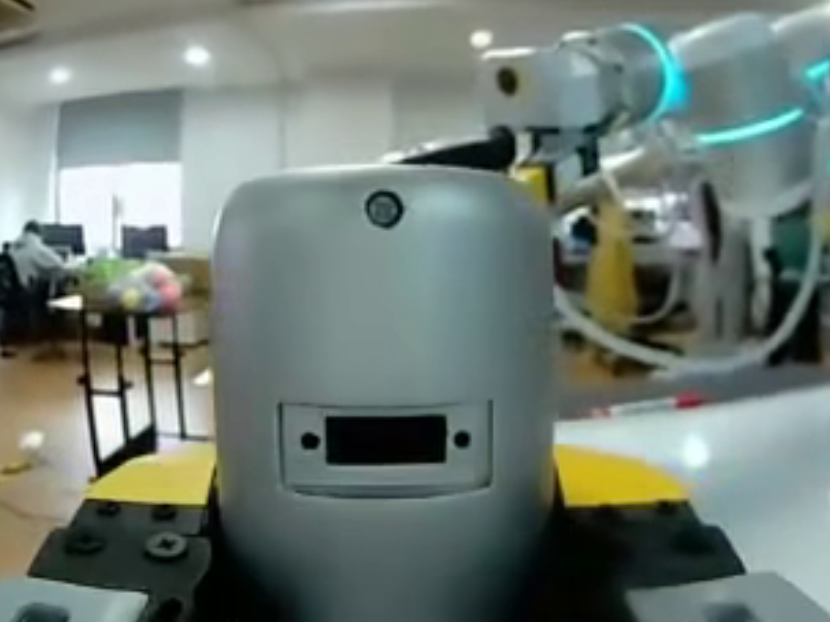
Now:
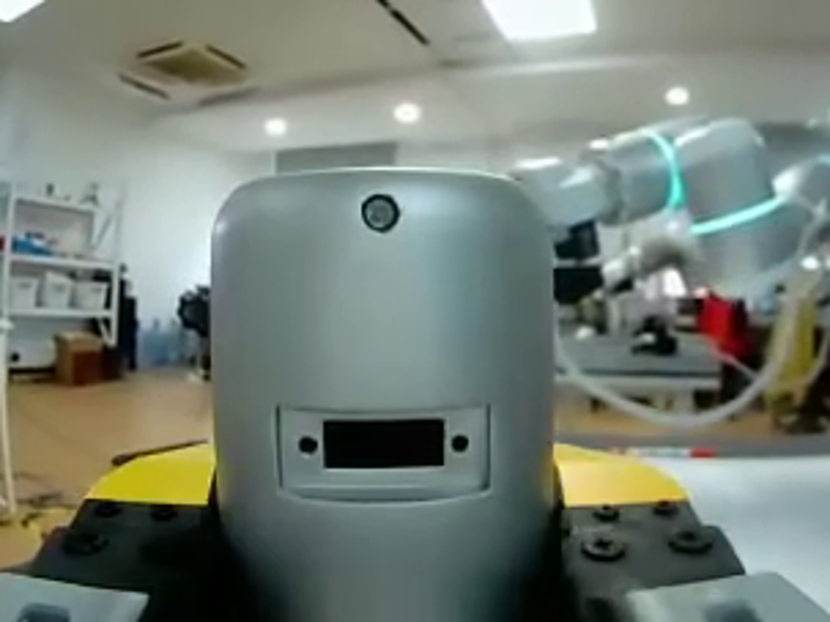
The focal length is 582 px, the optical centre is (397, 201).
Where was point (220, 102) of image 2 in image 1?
[5, 49]
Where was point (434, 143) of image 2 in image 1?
[221, 89]
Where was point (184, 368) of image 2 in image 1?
out of view
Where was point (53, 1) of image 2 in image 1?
out of view
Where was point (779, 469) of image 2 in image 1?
[786, 409]
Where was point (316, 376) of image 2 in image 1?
moved
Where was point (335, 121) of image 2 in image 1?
[123, 66]
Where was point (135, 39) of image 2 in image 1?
out of view
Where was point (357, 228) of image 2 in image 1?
moved
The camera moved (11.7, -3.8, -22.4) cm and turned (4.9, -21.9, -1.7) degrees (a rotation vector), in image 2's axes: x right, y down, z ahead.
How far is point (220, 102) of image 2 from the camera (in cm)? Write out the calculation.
Match in image 1: (5, 49)
Lens distortion: too large to triangulate
Depth ≈ 506.1 cm
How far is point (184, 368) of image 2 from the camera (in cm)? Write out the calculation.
Match in image 1: out of view, so can't triangulate
Depth ≈ 505.7 cm
